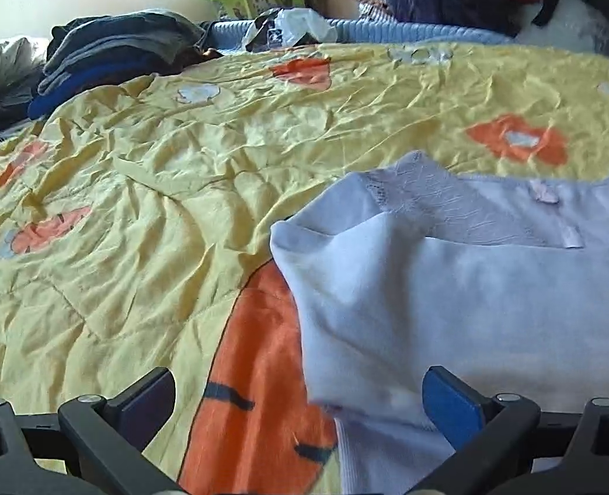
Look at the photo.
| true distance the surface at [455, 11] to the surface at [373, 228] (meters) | 1.377 |
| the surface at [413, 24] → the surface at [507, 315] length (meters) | 0.696 |
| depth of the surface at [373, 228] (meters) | 0.237 |
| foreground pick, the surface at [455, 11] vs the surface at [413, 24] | surface at [413, 24] |
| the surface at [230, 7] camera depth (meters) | 1.815 |
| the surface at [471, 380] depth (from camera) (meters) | 0.171 |
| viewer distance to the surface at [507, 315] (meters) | 0.198 |
